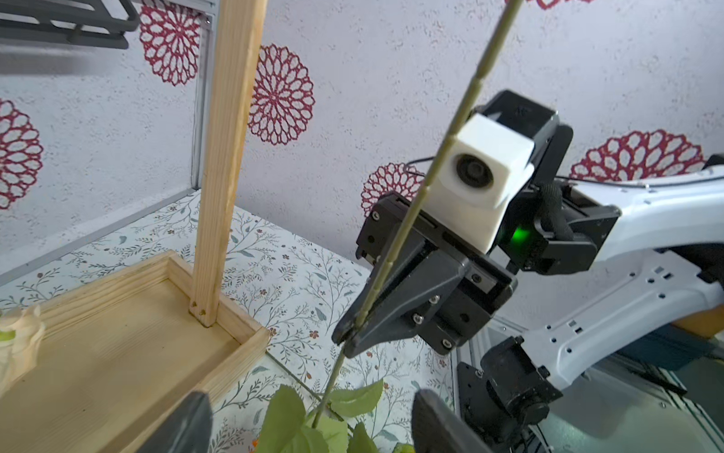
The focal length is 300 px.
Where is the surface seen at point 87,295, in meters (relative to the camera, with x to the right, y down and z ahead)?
(-0.384, 0.090, 0.370)

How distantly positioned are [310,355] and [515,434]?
331mm

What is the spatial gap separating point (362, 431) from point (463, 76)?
23.49 inches

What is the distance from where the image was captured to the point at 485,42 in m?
0.596

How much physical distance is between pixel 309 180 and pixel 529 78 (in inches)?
19.33

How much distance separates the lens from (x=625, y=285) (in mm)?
440

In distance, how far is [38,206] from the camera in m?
0.433

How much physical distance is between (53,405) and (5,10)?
0.404 meters

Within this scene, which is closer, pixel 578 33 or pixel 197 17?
pixel 578 33

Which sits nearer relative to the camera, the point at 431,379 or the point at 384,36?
the point at 431,379

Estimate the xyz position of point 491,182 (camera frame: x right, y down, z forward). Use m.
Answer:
(0.059, -0.019, 0.155)

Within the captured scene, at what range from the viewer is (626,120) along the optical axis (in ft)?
1.962

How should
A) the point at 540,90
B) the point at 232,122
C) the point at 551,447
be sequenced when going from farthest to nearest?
the point at 540,90 > the point at 551,447 > the point at 232,122

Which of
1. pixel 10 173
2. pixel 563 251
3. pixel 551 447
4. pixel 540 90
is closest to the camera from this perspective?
pixel 563 251

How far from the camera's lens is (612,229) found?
0.298m

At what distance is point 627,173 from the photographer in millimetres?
626

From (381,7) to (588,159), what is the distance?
47.1 cm

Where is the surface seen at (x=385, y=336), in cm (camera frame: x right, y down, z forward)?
(1.2, 6.0, 17.8)

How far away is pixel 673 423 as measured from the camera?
733mm

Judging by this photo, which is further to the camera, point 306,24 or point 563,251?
point 306,24

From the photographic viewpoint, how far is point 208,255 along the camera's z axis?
15.74 inches

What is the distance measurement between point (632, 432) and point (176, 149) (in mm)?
1117

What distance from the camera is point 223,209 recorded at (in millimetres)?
363
